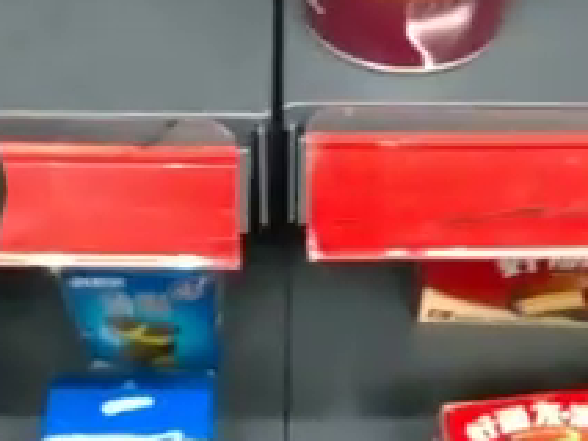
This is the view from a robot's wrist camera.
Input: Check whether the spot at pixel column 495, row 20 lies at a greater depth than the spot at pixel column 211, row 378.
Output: No.
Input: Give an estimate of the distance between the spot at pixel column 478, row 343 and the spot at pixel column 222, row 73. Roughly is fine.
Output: That's roughly 418 mm.
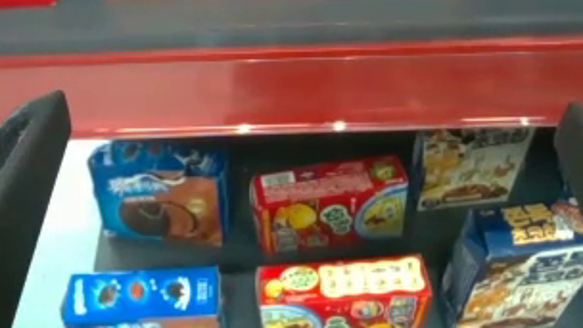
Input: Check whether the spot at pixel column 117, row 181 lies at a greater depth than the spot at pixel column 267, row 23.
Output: Yes.
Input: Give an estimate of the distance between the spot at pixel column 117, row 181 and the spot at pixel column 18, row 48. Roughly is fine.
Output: That's roughly 313 mm.
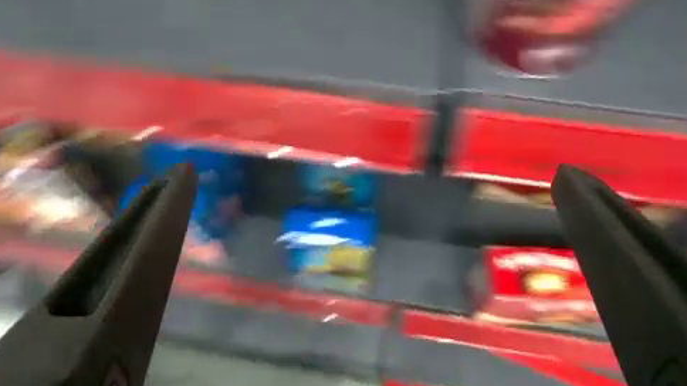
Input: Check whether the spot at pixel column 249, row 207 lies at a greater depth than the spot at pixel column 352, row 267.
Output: Yes.
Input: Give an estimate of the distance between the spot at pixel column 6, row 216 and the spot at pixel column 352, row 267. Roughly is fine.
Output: That's roughly 459 mm.
